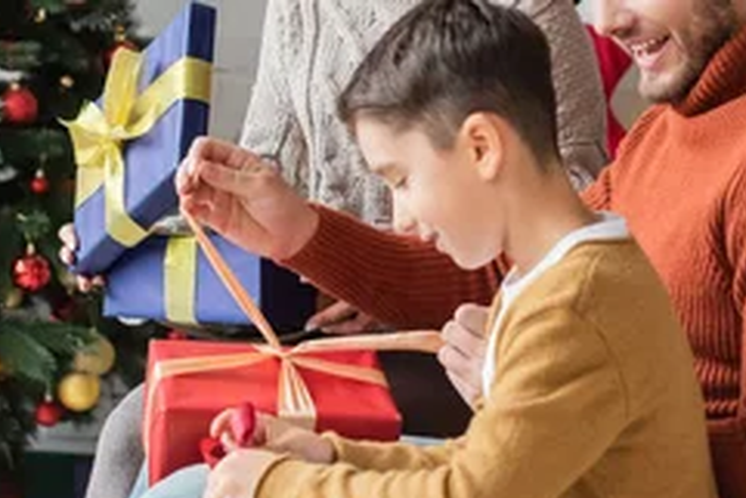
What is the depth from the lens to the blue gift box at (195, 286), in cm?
214.8
